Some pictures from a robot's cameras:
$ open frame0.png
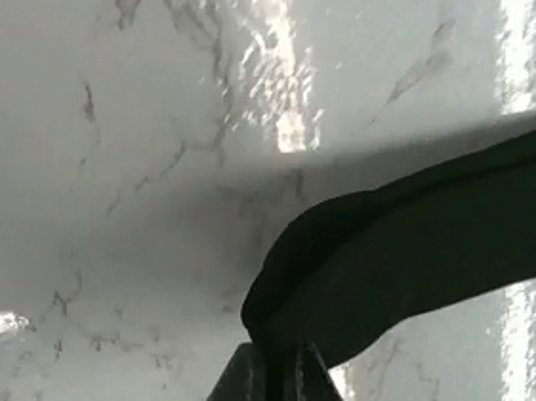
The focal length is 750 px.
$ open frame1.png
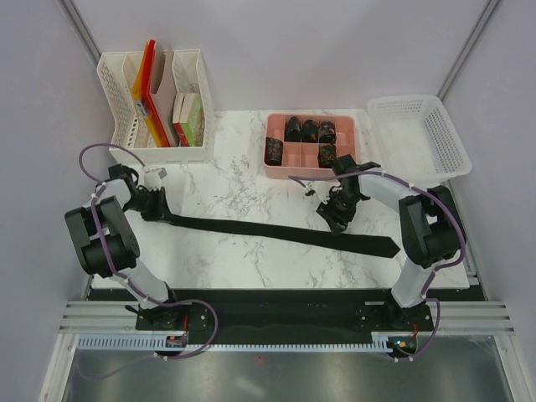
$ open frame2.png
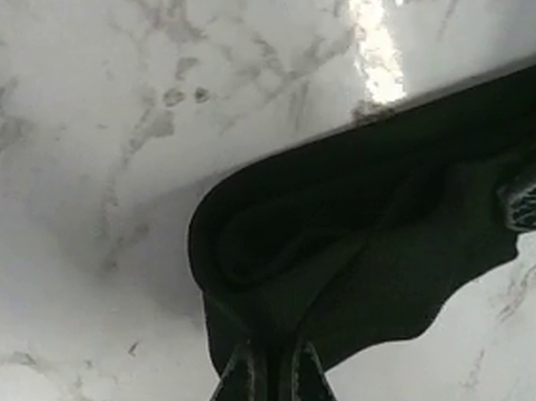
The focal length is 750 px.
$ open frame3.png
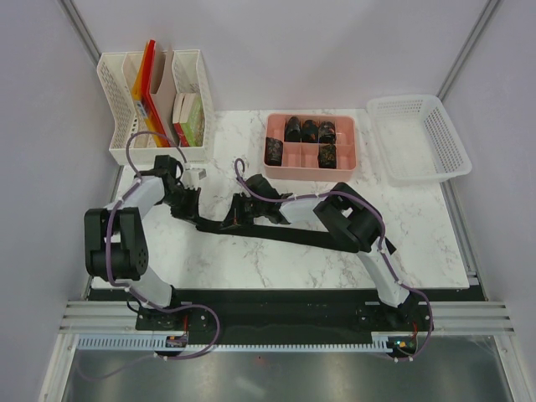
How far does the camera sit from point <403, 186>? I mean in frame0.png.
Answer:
I'd estimate 17.7 cm.
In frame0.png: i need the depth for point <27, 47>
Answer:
I'd estimate 13.5 cm.
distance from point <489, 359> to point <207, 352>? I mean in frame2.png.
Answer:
Best guess: 8.6 cm.
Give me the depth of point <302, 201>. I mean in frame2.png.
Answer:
It's 15.9 cm away.
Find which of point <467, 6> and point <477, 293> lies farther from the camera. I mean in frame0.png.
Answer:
Point <477, 293>, by depth.
